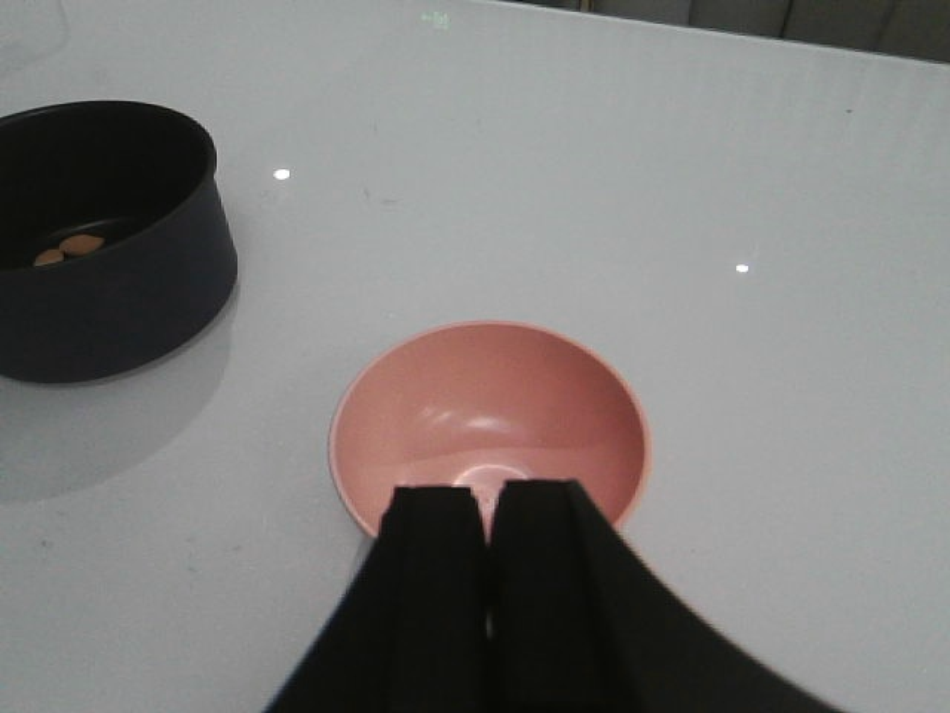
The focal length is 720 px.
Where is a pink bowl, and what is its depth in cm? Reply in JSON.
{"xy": [477, 404], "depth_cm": 39.4}
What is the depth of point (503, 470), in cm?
37.3
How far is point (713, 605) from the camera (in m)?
0.324
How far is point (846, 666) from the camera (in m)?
0.305
